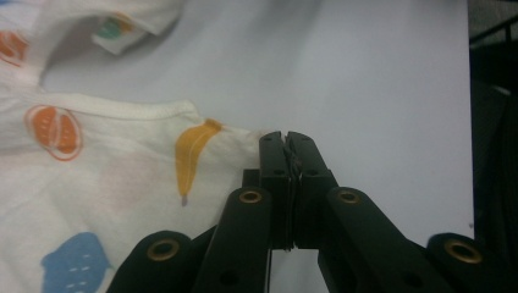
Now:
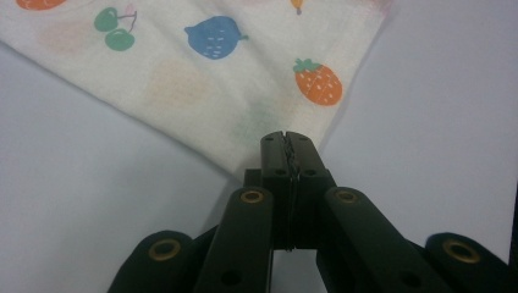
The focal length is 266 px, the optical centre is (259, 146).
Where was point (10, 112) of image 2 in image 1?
out of view
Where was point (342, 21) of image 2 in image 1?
hidden
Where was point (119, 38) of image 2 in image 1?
out of view
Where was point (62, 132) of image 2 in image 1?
out of view
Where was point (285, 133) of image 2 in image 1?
moved
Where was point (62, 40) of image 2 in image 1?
out of view
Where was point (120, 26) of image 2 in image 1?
out of view
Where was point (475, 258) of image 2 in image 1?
on the gripper
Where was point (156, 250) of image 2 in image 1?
on the gripper
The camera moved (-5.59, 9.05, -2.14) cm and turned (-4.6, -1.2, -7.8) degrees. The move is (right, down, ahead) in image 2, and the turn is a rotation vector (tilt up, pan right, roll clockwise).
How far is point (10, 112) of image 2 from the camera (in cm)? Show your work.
In image 1: out of view, so can't triangulate
Depth by eye ≈ 11.6 cm
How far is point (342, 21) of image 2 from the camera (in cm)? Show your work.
In image 1: hidden, so can't triangulate
Depth by eye ≈ 15.1 cm
